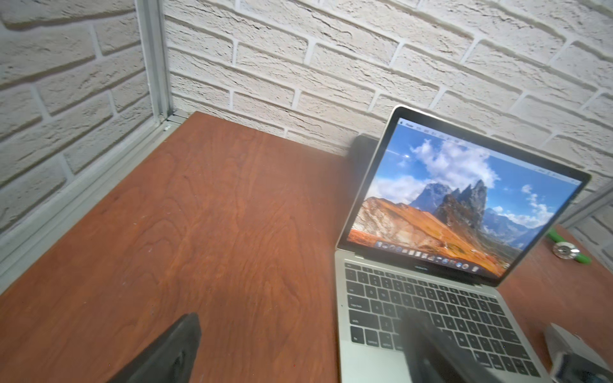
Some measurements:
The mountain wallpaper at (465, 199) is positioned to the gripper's right.
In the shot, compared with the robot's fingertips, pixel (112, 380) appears lower.
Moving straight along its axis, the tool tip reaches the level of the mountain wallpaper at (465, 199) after 0.210 metres.
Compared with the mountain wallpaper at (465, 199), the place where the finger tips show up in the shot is lower.
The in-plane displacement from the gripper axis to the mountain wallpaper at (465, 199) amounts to 0.233 metres to the right and 0.052 metres down.
